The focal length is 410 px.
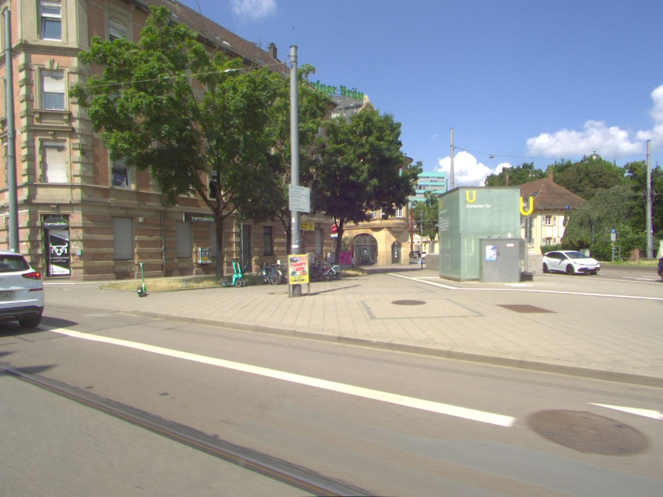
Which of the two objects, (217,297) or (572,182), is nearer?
(217,297)

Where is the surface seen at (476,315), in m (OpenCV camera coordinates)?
(3.14, 1.41, 8.67)

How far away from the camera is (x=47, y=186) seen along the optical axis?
852 inches

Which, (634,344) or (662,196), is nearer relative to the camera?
(634,344)

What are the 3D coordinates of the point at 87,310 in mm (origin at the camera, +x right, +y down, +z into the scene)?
(-6522, 1613, 11144)

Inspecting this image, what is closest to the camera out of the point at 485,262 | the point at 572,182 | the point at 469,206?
the point at 485,262

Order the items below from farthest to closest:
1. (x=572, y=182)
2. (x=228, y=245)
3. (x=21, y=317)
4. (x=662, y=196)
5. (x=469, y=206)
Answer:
(x=572, y=182) > (x=662, y=196) > (x=228, y=245) > (x=469, y=206) > (x=21, y=317)

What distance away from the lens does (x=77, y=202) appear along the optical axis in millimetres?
21833

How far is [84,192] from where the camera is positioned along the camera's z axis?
72.2ft

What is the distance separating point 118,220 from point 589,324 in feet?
77.5

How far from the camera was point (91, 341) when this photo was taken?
7.35 meters

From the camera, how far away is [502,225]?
18.1m

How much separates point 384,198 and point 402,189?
1849 mm

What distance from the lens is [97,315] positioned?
34.1 feet

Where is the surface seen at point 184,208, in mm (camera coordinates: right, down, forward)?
(-9512, -2470, 26766)

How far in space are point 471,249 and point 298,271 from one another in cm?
916

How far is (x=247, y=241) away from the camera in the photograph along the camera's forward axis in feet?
104

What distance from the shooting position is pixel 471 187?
18.0 m

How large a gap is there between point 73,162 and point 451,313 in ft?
70.4

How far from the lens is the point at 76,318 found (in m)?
10.0

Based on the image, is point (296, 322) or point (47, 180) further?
point (47, 180)

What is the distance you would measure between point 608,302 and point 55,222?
80.7 ft

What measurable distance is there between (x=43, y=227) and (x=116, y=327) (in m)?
16.7
